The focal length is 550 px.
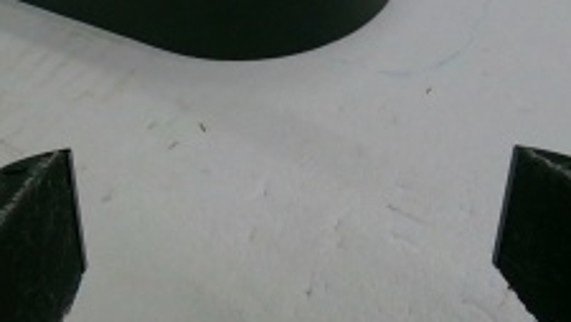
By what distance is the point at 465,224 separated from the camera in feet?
0.602

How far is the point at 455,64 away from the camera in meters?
0.241

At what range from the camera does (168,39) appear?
0.244 metres

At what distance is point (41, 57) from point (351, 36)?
14.0cm

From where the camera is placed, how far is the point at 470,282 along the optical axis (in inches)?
6.62

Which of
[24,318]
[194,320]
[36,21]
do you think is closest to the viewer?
[24,318]

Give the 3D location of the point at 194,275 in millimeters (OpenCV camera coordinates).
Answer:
(-29, 36, 168)

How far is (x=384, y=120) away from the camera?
218 mm

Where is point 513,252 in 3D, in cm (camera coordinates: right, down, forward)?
(4.3, 1.8, 10.7)

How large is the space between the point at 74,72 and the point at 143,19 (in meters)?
0.038

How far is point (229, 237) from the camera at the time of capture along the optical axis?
0.586 ft

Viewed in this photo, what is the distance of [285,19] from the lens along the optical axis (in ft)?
0.764

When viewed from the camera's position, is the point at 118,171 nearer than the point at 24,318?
No

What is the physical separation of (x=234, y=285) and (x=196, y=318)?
1.6cm

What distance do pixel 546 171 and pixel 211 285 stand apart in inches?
4.04

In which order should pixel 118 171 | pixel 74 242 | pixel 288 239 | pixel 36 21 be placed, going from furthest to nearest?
pixel 36 21 → pixel 118 171 → pixel 288 239 → pixel 74 242

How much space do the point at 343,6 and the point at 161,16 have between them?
0.078 metres

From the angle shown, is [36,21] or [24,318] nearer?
[24,318]

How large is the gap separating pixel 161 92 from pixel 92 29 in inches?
2.41

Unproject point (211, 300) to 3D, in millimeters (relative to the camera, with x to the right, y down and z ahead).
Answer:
(-22, 42, 162)

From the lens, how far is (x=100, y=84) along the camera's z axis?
0.232 m

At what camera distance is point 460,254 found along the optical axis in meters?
0.175

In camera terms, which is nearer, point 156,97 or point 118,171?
point 118,171
